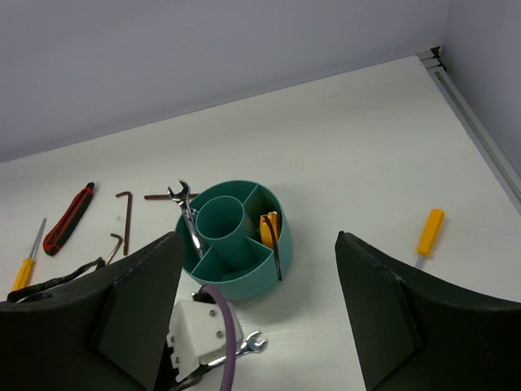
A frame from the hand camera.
Which object is closer to the gripper's fingertips in 3D space, the tub at (x=237, y=270) or the yellow tape measure at (x=266, y=232)?
The yellow tape measure.
Considering only straight-line distance, is the dark hex key at (x=276, y=257) within 0.089 m of the gripper's fingertips? Yes or no?
No.
